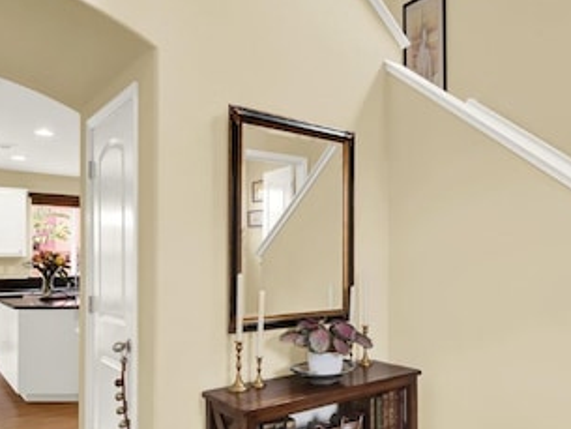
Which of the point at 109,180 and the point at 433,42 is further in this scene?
the point at 433,42

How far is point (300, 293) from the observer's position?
2617mm

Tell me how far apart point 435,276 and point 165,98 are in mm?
1552

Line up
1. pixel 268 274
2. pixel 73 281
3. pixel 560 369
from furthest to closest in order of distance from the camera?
pixel 73 281 > pixel 268 274 > pixel 560 369

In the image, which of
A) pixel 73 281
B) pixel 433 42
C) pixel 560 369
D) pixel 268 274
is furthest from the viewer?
pixel 73 281

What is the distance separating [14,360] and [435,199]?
15.5 feet

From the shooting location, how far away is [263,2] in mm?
2622

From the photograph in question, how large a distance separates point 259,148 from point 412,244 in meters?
1.00

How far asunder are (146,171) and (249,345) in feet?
2.91

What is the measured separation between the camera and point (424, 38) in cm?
409

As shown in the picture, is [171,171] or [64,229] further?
[64,229]

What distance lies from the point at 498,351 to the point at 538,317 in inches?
10.9

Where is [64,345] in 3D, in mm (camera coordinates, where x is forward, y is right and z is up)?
(5296, -2043, -1279)

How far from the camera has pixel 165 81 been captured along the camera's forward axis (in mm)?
2311

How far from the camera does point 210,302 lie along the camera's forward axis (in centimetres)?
232

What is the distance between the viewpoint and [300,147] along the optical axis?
265 cm

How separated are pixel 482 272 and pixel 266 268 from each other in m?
1.05

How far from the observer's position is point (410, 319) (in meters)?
2.80

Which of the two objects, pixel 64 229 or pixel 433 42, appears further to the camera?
pixel 64 229

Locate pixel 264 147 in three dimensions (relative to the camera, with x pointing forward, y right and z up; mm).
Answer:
(2528, -74, 306)

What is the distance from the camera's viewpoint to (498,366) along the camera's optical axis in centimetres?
229

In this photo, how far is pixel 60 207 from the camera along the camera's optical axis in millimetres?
9039

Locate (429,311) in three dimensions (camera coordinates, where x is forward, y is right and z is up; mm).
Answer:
(2693, 792, -533)
